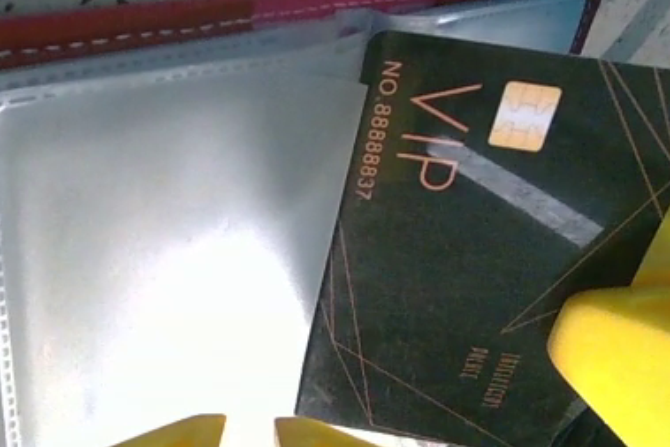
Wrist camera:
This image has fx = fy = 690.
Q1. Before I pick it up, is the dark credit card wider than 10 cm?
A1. no

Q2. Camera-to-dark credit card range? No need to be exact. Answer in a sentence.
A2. The distance from the camera to the dark credit card is 12 cm.

